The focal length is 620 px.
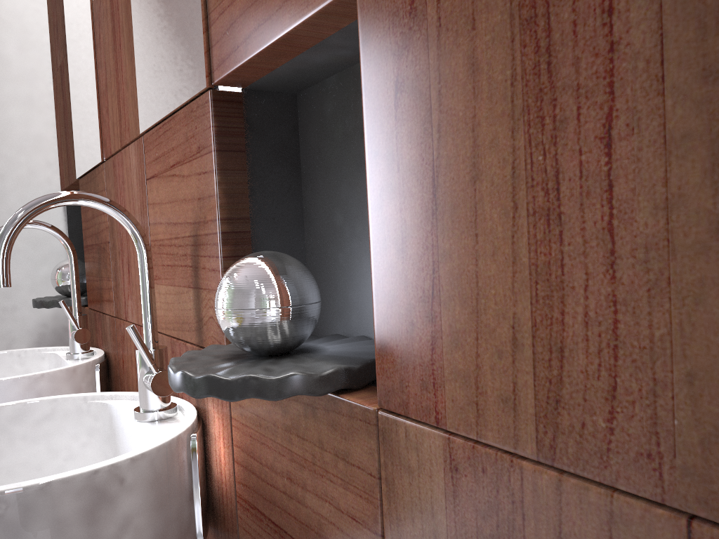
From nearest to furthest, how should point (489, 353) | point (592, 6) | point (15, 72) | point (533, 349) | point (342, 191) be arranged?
1. point (592, 6)
2. point (533, 349)
3. point (489, 353)
4. point (342, 191)
5. point (15, 72)

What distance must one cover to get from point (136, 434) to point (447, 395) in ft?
1.83

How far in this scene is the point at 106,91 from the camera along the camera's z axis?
1.20 metres

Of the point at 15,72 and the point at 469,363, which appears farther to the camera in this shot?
the point at 15,72

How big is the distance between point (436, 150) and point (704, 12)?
17 centimetres

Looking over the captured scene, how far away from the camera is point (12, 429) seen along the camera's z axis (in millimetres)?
934

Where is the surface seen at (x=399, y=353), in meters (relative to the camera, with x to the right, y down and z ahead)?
(0.03, 0.06, 0.45)

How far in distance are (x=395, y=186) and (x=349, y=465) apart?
239 mm

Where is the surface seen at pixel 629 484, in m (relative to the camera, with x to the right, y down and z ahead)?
(0.13, 0.10, 0.30)

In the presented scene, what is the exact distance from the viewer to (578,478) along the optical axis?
326mm

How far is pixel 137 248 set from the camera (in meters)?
0.84

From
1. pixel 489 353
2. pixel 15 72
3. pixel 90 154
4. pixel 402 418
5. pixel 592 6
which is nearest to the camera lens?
pixel 592 6

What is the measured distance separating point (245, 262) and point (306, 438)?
17 centimetres

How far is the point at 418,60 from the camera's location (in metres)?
0.41

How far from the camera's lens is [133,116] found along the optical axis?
1034mm

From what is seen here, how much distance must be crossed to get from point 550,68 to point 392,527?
344 millimetres

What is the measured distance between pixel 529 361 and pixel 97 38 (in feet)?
3.91

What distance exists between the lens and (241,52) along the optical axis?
2.14ft

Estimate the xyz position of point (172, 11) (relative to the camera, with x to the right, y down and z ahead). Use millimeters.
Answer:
(-244, -337, 814)

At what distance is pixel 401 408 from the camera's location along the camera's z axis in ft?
1.48

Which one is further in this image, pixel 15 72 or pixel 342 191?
pixel 15 72

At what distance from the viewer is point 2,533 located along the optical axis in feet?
1.91

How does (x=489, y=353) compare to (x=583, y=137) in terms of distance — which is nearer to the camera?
(x=583, y=137)
